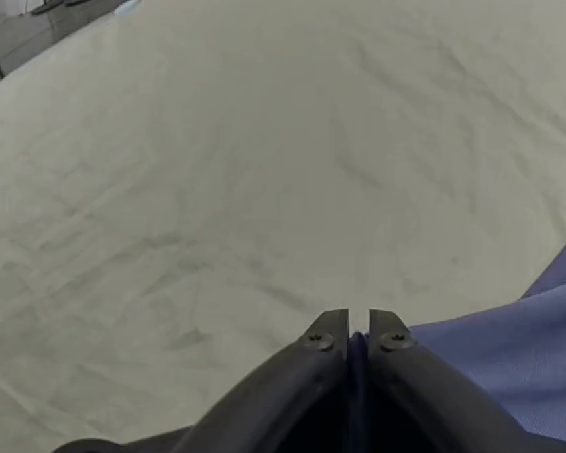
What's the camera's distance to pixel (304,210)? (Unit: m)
0.250
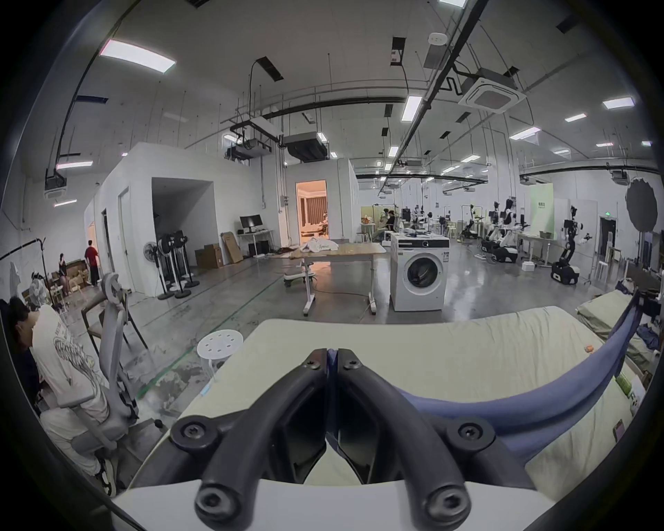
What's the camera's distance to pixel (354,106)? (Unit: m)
5.607
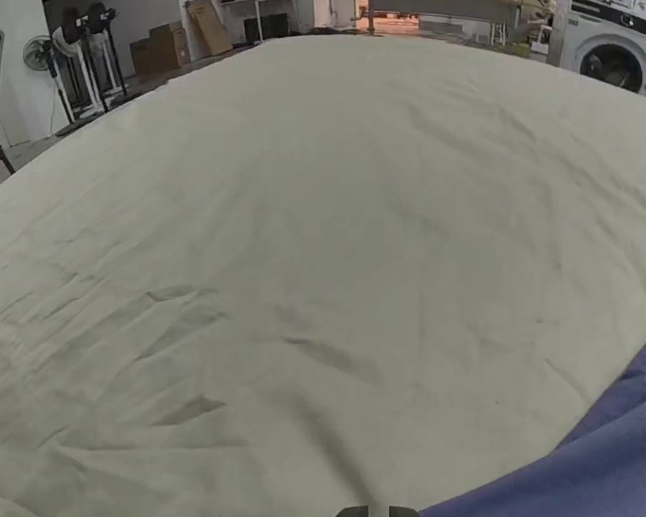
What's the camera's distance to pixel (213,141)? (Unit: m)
0.351
